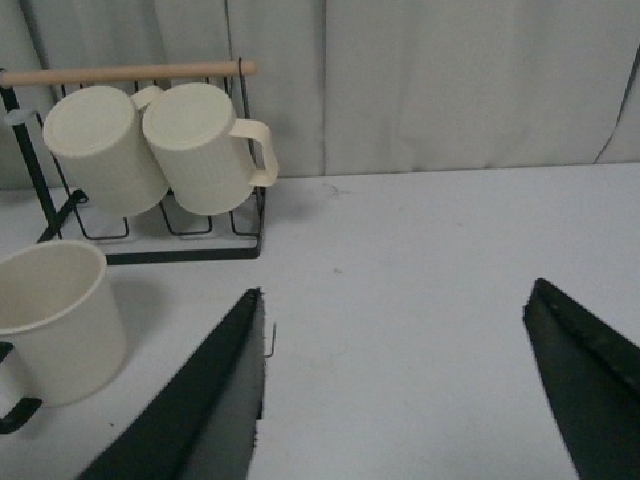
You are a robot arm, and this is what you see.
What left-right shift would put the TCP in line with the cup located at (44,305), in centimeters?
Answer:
Looks like 23.8 cm left.
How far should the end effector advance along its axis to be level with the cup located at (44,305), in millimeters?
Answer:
235 mm forward.
